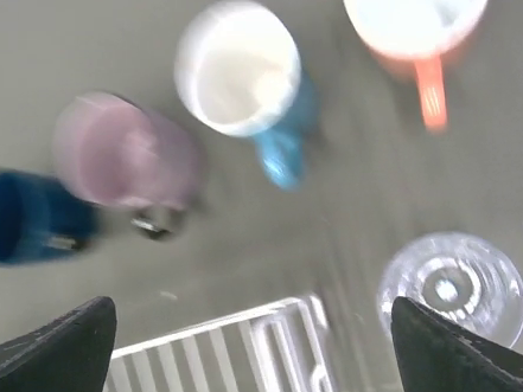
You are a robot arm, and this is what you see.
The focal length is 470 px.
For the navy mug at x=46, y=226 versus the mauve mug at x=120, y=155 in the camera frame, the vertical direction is down.
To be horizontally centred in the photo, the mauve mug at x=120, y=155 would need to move right.
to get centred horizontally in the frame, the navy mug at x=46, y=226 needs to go right.
